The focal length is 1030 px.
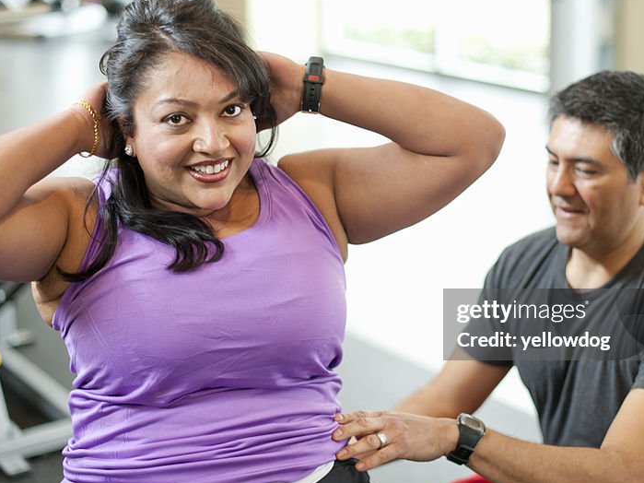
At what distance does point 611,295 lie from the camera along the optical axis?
1635 mm

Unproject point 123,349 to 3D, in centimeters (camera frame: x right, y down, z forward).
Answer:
(-26, 14, 139)

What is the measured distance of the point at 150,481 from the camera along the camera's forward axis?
1.40 metres

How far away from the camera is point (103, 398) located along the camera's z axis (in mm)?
1444

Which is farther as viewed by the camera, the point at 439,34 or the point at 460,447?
the point at 439,34

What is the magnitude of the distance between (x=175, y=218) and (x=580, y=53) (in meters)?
3.69

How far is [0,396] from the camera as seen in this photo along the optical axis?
9.12ft

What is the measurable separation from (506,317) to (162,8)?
2.51 ft

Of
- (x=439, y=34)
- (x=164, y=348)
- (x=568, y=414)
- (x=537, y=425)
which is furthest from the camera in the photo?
(x=439, y=34)

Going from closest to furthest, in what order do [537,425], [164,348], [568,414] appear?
[164,348], [568,414], [537,425]

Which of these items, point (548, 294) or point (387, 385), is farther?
point (387, 385)

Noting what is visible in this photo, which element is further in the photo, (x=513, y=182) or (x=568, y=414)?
(x=513, y=182)

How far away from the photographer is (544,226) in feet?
13.6

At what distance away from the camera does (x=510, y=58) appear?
6.57m

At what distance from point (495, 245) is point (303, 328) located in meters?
2.69

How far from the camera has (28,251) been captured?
139 cm

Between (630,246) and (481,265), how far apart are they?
7.00 ft

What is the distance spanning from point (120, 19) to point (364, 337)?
1993 millimetres

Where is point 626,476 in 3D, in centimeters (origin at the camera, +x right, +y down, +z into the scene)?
(42, 32, 142)

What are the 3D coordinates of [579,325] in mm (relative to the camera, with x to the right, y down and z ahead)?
(416, 136, 1658)

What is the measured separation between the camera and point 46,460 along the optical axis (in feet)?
9.01

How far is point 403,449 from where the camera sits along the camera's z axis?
1.44 meters

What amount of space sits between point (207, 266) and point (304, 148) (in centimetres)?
393
